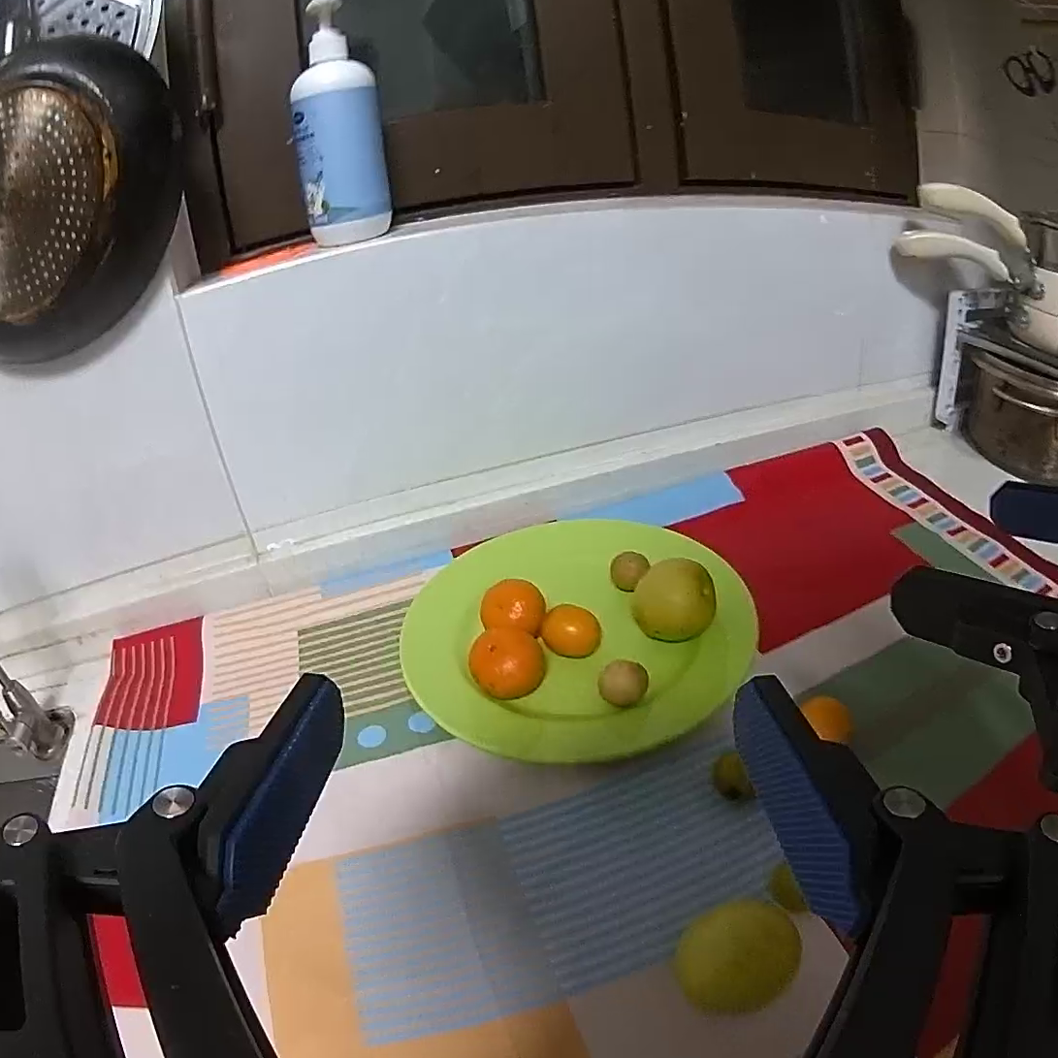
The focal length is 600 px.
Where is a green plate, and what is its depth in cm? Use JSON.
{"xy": [563, 721], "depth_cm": 30.6}
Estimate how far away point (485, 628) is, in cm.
35.5
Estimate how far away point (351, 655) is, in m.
0.377
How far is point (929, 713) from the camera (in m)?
0.274
